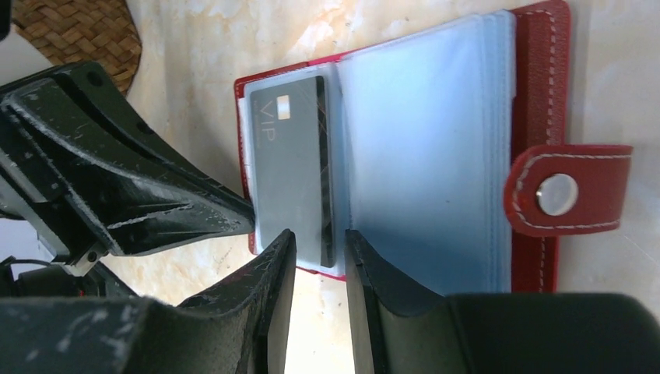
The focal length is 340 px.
<question>Does the TCP fall short of the wicker basket at column 78, row 30 after 20 cm along its heading?</question>
<answer>no</answer>
<question>Give me the range from the camera to the black credit card at column 289, row 104.</question>
<answer>about 15.6 cm</answer>
<question>Relative to my gripper, is the black credit card at column 289, row 104 on the left or the right?</question>
<answer>left</answer>
<question>If you want to line up with the wicker basket at column 78, row 30, is it a left or a right move?</question>
<answer>left</answer>
